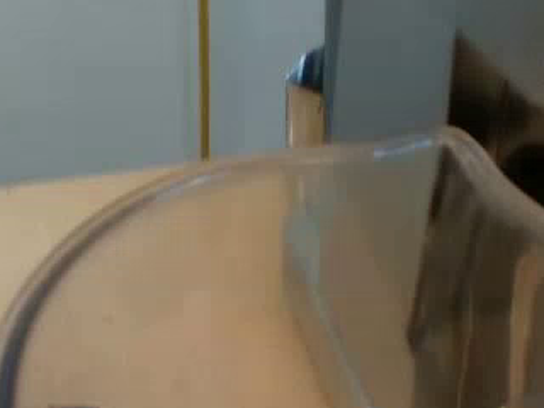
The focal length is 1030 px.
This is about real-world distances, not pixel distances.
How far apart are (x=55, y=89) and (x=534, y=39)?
86.9 cm

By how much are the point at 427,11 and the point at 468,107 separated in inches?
1.24

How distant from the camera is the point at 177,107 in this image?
1.105 m

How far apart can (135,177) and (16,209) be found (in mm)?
77

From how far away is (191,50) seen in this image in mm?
1080

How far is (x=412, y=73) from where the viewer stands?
0.318 meters

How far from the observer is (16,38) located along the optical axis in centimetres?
102.9

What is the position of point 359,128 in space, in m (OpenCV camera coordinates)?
(0.032, -0.028, 0.378)

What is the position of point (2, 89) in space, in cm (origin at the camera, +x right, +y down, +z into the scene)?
(-27.0, -11.5, 104.8)

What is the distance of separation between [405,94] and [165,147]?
2.665 feet

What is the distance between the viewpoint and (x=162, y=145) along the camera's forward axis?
1.121 meters

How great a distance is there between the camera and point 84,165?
3.644ft

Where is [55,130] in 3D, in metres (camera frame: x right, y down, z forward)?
(-0.225, -0.077, 1.081)

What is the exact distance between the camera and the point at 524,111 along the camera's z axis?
28.9 centimetres

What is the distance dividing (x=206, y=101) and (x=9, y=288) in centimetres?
58.3

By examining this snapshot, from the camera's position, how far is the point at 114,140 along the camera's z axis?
1.105m

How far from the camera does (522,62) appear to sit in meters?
0.249

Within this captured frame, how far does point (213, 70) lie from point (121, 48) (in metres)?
0.099
